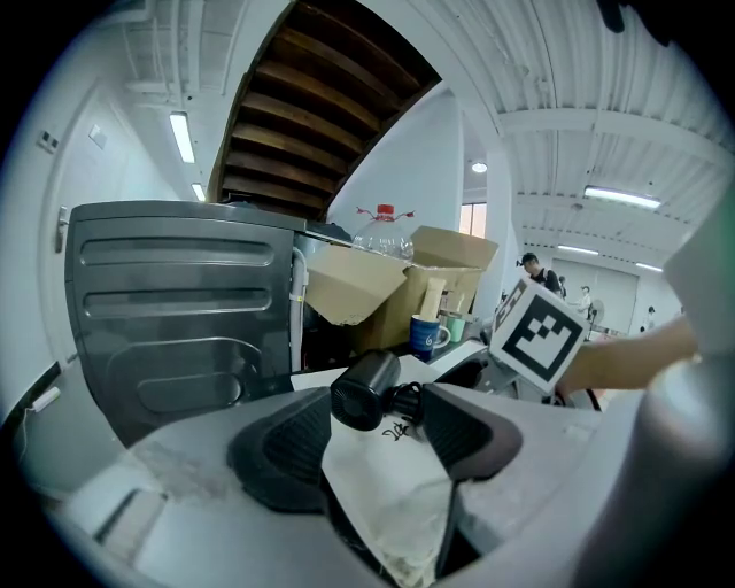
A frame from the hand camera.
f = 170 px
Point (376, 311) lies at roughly 56.8cm from the camera.
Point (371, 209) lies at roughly 155.0cm from the camera.
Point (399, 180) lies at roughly 130.4cm from the camera.
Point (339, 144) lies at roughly 128.6cm from the camera.
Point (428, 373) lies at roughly 31.5cm from the camera.
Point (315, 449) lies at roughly 6.7cm from the camera.
